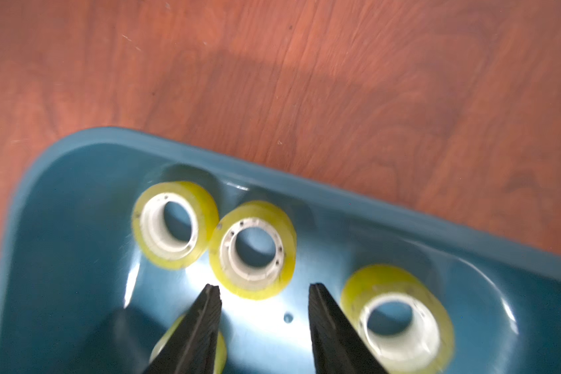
Query: Estimate the camera's range to the roll at pixel [168, 252]. Report lengths in inches. Round it.
Result: around 5 in
Query: Is the gripper pointing at the roll at pixel [168, 252] tightly enough, meaning within 1 in?
Result: nope
